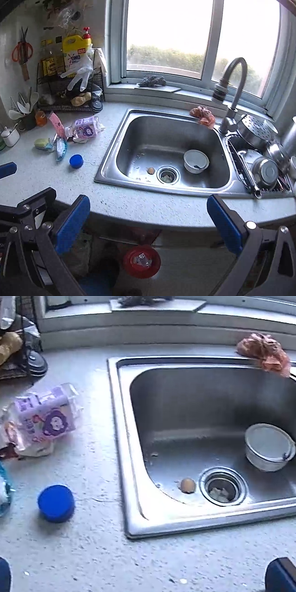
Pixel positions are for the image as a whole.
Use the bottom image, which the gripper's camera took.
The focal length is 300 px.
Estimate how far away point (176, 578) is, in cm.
29.2
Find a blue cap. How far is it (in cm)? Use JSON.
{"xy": [56, 502], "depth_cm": 33.1}
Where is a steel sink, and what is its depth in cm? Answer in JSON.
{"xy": [235, 444], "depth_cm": 69.6}
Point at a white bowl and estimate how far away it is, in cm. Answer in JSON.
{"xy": [269, 446], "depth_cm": 62.0}
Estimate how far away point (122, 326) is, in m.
0.603
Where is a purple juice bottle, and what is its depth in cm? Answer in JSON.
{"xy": [45, 419], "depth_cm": 37.7}
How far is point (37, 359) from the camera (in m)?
0.531
